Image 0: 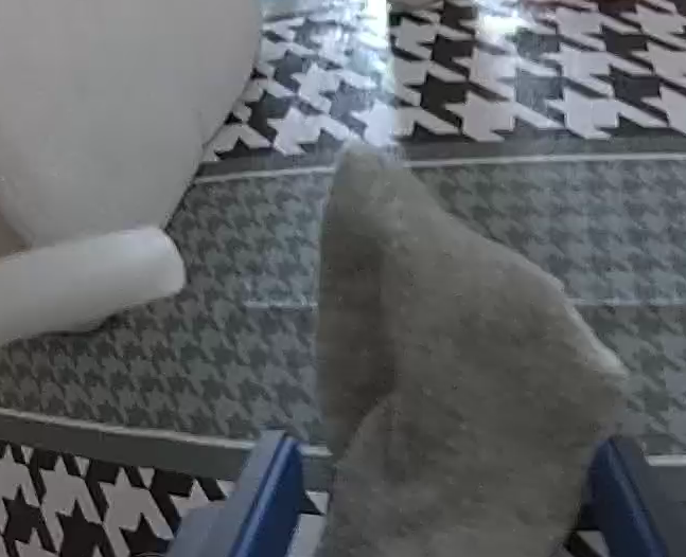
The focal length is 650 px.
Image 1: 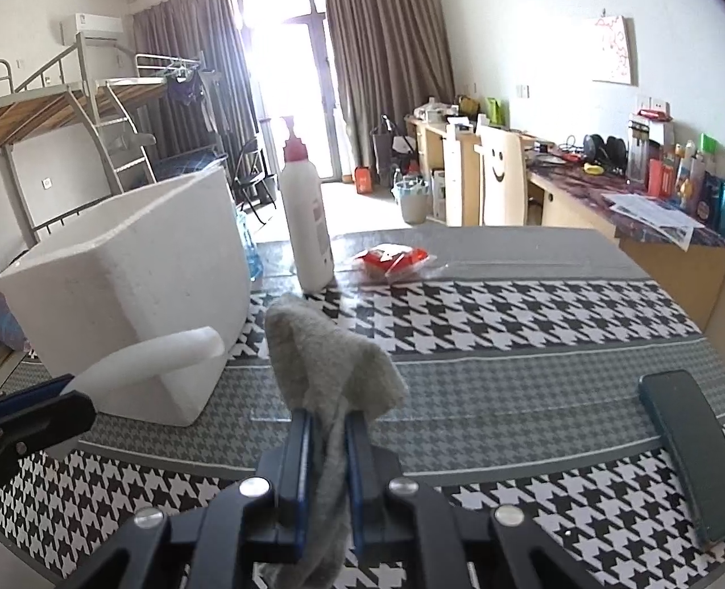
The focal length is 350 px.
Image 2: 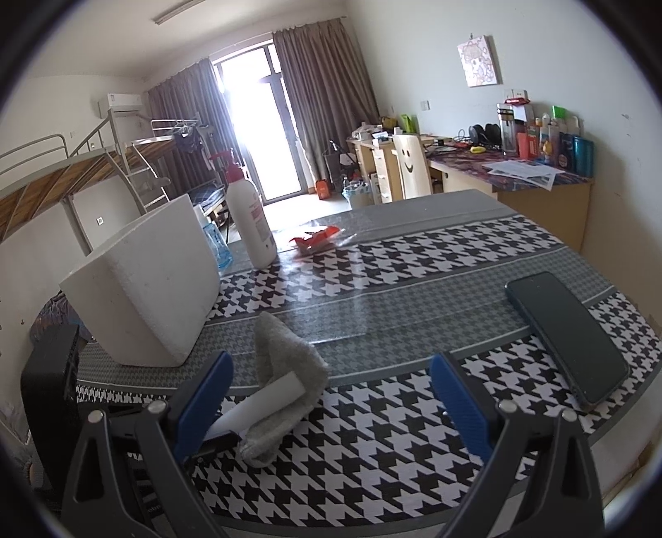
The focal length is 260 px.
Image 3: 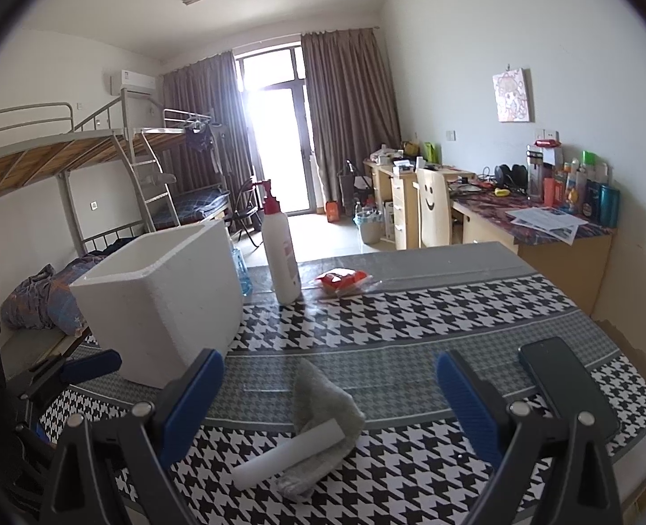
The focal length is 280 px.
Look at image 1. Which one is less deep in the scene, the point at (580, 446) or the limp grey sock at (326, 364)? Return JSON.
{"value": "limp grey sock at (326, 364)"}
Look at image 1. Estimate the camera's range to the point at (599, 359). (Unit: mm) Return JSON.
{"value_mm": 262}
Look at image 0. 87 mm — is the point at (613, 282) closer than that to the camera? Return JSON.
{"value": false}
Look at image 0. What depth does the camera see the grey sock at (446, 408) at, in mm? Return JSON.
{"value_mm": 124}
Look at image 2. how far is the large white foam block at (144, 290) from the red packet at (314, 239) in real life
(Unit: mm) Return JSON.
{"value_mm": 256}
